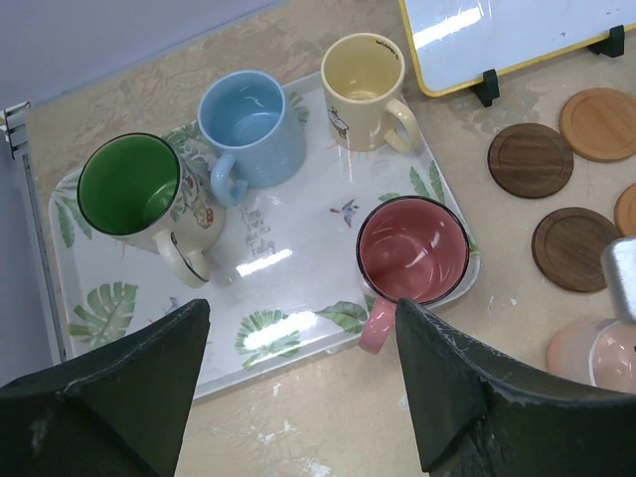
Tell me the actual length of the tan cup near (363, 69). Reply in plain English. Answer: About 116 millimeters, I think.
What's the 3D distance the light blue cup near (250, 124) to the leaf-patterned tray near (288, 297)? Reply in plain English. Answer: It comes to 212 millimeters.
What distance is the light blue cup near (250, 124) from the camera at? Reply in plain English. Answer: 465 millimeters or so.
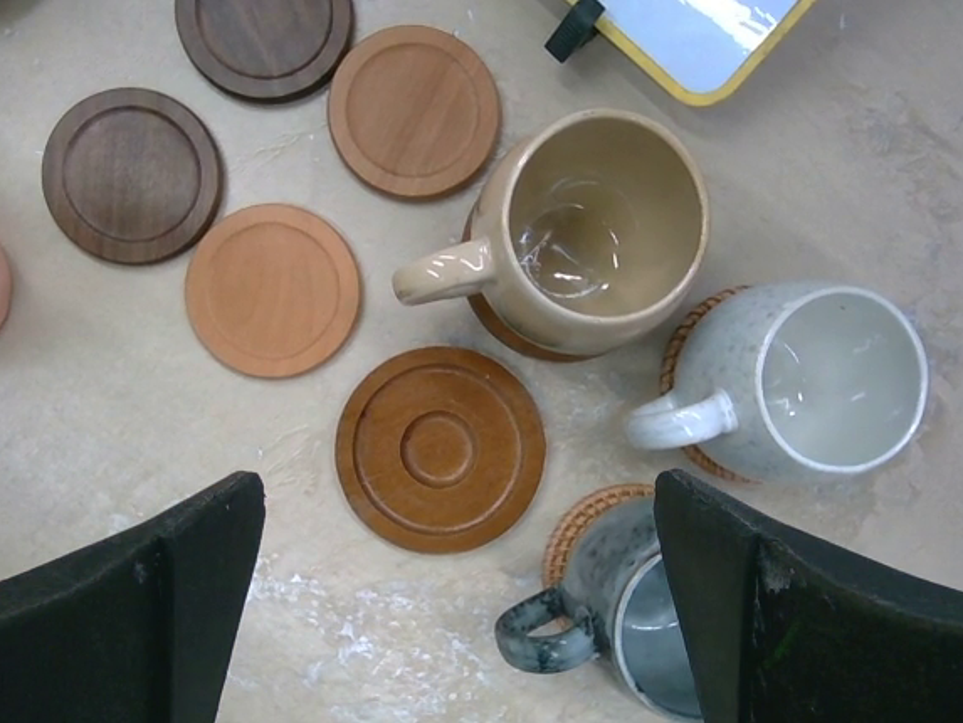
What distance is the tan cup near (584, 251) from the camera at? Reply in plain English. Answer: 344 millimeters or so.
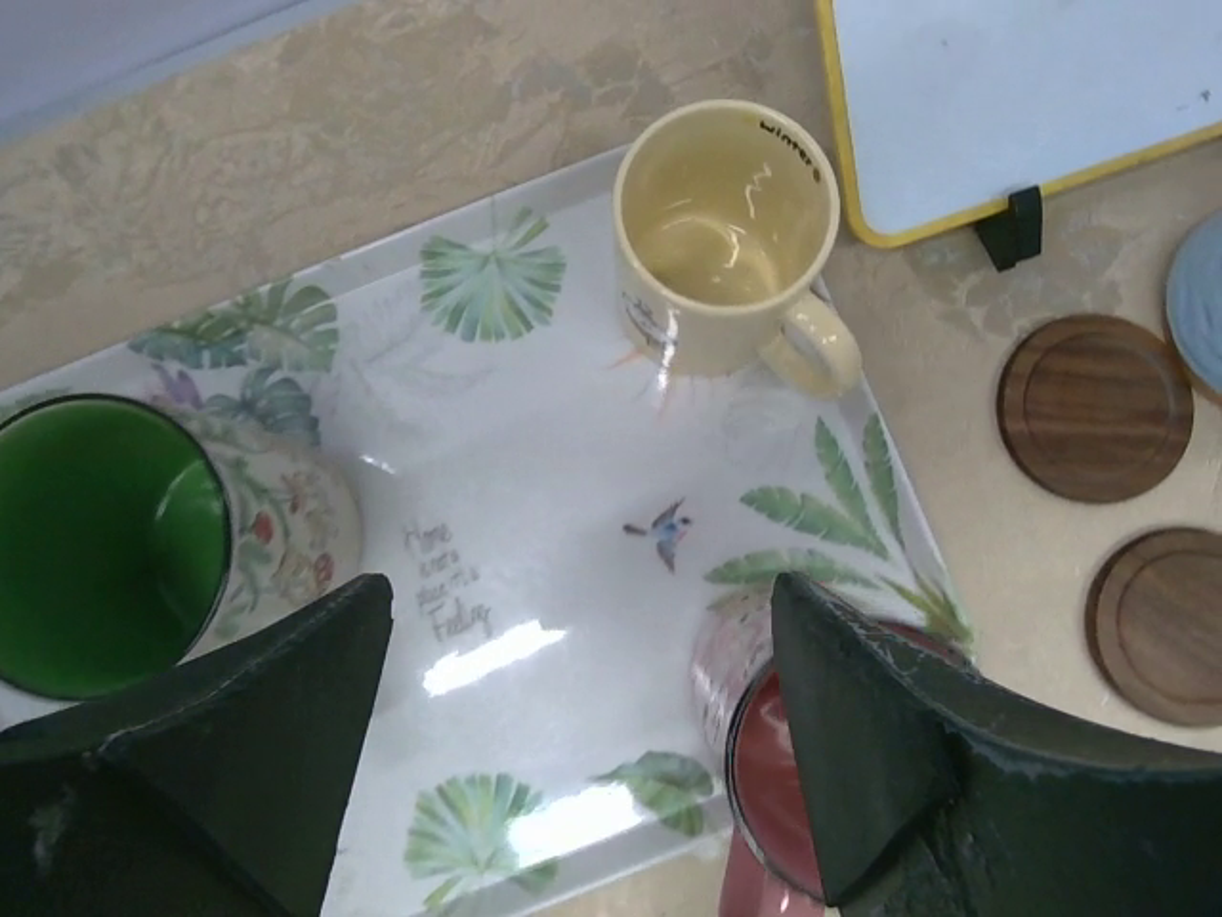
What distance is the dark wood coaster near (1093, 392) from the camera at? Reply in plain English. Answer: 345 millimeters or so.
